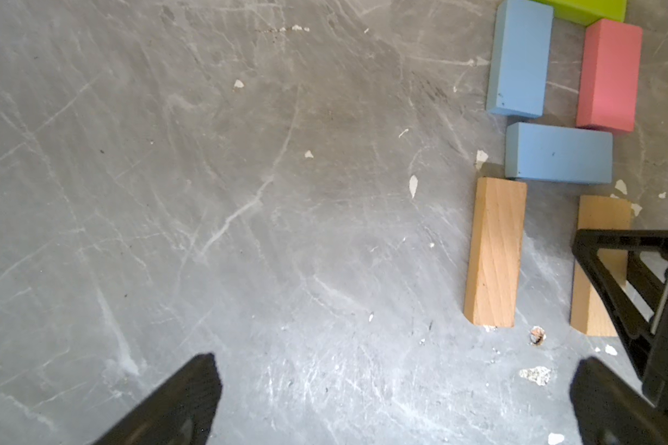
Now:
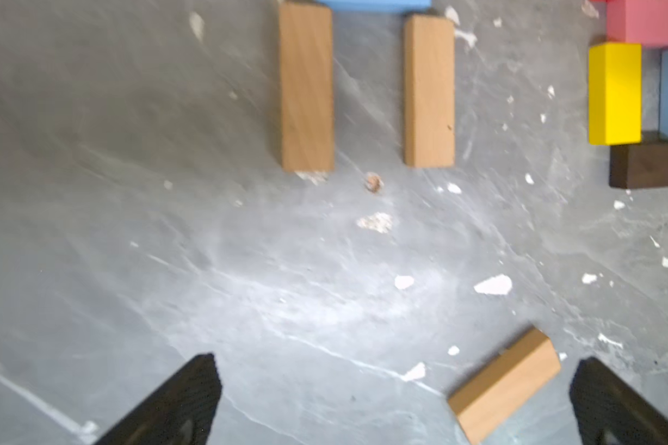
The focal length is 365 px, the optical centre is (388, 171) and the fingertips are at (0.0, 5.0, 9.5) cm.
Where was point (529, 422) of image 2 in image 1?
out of view
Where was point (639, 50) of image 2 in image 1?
out of view
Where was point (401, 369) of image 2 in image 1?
out of view
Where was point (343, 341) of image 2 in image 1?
out of view
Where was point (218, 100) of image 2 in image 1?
[420, 248]
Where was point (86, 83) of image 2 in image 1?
[327, 226]
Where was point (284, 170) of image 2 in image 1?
[469, 319]
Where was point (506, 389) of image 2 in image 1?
out of view
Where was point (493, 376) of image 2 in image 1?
out of view
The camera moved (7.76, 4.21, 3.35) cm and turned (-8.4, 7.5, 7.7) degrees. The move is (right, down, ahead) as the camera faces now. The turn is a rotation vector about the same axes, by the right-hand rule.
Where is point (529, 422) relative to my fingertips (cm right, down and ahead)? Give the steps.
Match in image 1: out of view, so can't triangulate
Depth ≈ 25.2 cm
Right of the camera ≈ 9.8 cm
Down from the camera ≈ 16.3 cm
From the fingertips = (right, down, depth) - fingertips = (9.8, 16.3, 25.2) - (0.0, 5.0, 9.5) = (9.8, 11.3, 15.7) cm
Between the fingers? no
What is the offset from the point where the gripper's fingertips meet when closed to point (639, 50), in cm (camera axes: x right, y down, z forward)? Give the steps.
Match in image 1: out of view, so can't triangulate
Depth ≈ 23.8 cm
Right of the camera ≈ 16.4 cm
Down from the camera ≈ -7.3 cm
From the fingertips = (right, down, depth) - fingertips = (16.4, -7.3, 23.8) - (0.0, 5.0, 9.5) = (16.4, -12.3, 14.3) cm
Between the fingers? no
